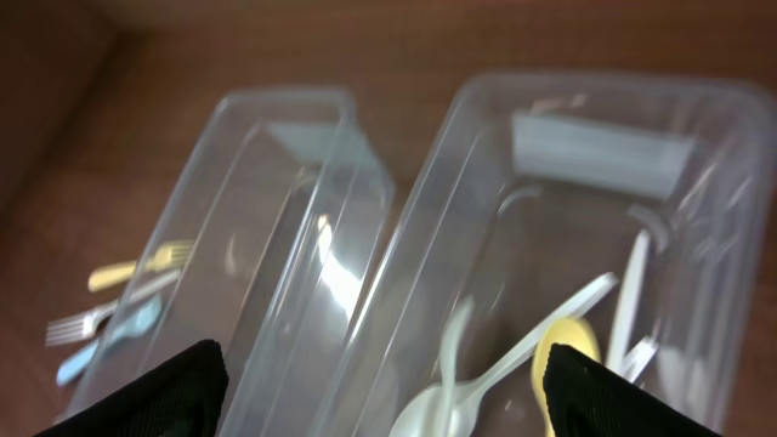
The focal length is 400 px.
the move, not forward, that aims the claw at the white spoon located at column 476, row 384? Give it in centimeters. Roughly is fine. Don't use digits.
five centimetres right, twelve centimetres down
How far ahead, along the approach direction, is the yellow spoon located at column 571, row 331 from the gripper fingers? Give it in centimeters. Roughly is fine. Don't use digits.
ten centimetres
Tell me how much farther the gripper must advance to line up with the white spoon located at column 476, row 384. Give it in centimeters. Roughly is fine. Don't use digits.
ten centimetres
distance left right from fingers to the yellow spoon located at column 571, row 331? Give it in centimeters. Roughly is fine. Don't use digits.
ten centimetres right
